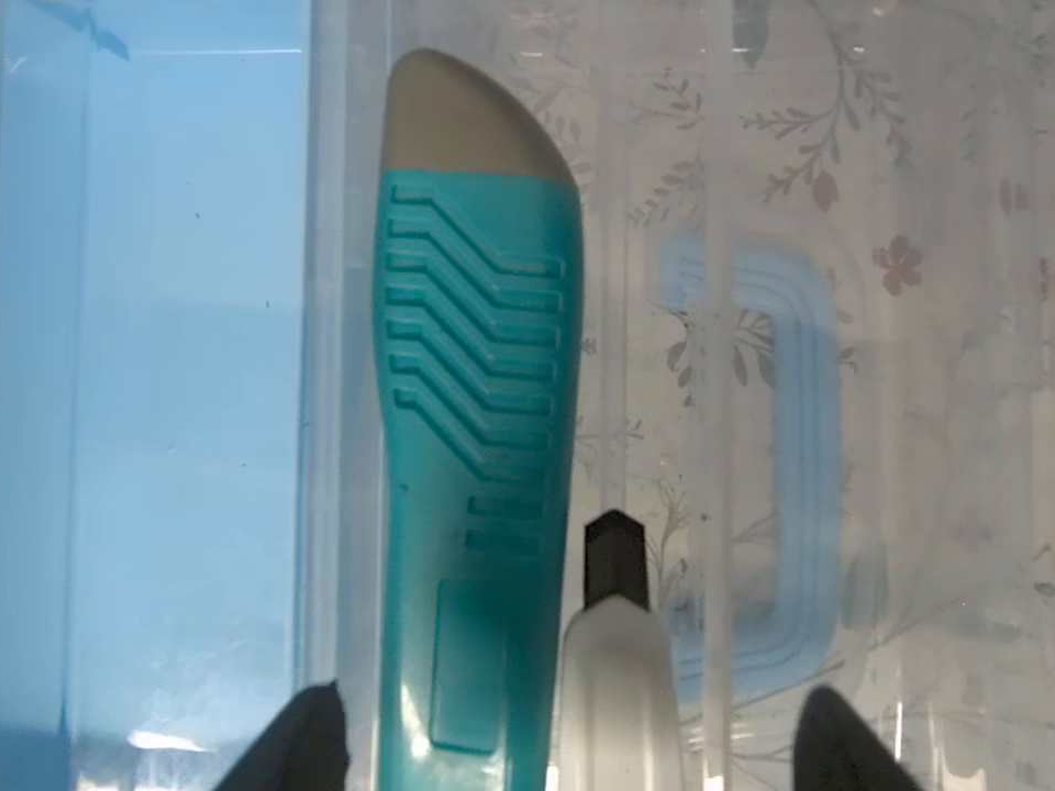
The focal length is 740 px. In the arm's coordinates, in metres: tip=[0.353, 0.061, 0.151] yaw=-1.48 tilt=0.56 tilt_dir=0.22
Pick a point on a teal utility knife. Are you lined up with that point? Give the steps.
Teal utility knife: pixel (477, 409)
Going straight down, the gripper lands at: (573, 664)
Gap right in the image ≈ -0.014 m
Gap up in the image ≈ 0.037 m
Image right, in the arm's axes = (cos(yaw), sin(yaw)) = (cos(-1.48), sin(-1.48)) = (0.091, -0.996)
Image up, in the arm's axes = (-sin(yaw), cos(yaw)) = (0.996, 0.091)
Move = gap right × image right + gap up × image up = -0.014 × (0.091, -0.996) + 0.037 × (0.996, 0.091) = (0.036, 0.017) m
New position = tip + move = (0.353, 0.061) + (0.036, 0.017) = (0.389, 0.078) m
Distance to move = √(0.036² + 0.017²) = 0.040 m
Lined up (within 0.02 m)? 0.040 ≥ 0.02, so no
